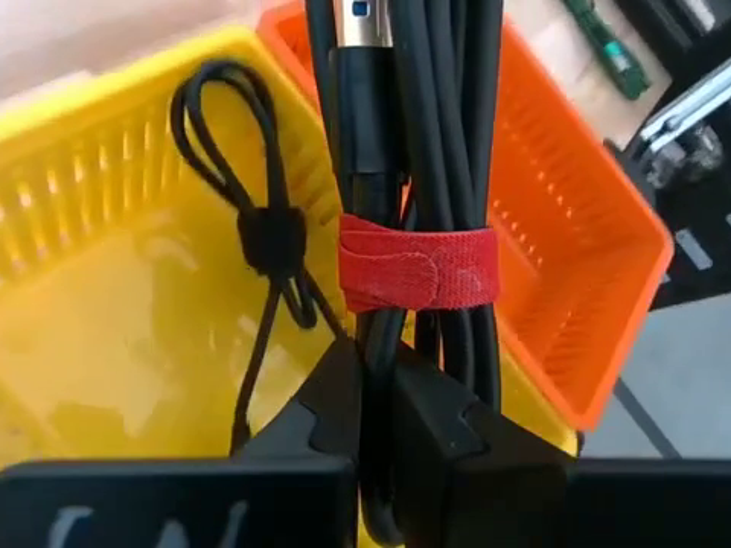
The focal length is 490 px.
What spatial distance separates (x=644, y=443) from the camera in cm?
160.0

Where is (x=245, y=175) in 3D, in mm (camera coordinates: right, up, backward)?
(-40, 33, -162)

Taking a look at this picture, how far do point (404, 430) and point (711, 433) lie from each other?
7.163 feet

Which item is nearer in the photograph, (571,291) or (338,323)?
(338,323)

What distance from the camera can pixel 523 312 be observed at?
0.232 metres

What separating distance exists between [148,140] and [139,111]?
0.013 metres

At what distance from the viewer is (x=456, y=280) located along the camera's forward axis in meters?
0.089

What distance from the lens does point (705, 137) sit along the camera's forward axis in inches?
18.58

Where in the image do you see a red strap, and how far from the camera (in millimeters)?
(418,267), 88 millimeters

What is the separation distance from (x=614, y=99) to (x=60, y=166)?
397 mm

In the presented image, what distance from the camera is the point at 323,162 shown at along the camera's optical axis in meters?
0.142

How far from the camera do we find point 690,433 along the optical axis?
174.4 centimetres

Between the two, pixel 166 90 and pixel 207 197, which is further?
pixel 207 197

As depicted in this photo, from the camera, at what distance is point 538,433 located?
149 millimetres

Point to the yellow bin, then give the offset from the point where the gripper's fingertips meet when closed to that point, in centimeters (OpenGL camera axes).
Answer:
(19, 168), offset (-7.8, 4.4, 0.7)

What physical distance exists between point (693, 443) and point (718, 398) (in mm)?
280

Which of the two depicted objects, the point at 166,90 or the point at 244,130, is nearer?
the point at 166,90

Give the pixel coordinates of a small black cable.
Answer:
[255, 229]

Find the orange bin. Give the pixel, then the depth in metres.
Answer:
(567,198), 0.227 metres

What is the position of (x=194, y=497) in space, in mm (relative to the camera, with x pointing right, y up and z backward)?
(-12, -16, -33)

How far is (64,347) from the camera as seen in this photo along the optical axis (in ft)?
0.460
